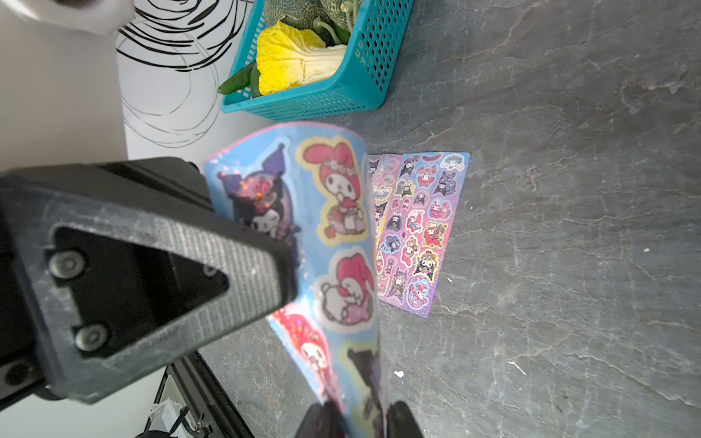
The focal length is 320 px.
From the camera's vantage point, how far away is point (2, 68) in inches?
3.84

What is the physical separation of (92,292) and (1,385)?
1.49 inches

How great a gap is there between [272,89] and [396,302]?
1.181 feet

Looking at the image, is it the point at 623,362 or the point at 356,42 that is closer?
the point at 623,362

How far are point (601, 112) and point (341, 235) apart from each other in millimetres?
296

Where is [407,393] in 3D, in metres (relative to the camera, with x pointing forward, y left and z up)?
(0.315, -0.057, -0.163)

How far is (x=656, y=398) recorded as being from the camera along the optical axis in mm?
199

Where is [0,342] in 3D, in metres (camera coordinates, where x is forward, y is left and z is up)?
(0.094, 0.101, -0.034)

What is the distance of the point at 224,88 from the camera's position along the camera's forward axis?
586 mm

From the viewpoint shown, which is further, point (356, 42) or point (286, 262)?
point (356, 42)

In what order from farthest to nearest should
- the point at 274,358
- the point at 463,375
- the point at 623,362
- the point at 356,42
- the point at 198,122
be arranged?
the point at 198,122, the point at 274,358, the point at 356,42, the point at 463,375, the point at 623,362

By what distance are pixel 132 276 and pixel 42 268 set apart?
0.070 ft

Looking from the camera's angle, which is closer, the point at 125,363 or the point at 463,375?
the point at 125,363

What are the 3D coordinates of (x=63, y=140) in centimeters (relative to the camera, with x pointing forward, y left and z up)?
(11.7, 10.0, 2.5)

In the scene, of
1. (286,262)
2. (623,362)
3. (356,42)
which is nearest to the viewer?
(286,262)

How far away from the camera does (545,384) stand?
0.241m

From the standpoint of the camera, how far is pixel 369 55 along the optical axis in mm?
403

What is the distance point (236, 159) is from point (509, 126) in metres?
0.310

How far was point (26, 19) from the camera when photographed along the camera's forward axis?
9.6 centimetres

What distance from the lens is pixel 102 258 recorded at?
0.324ft

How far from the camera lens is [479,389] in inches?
10.69

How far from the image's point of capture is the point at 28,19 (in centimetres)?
9.6

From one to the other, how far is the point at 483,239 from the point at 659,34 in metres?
0.202
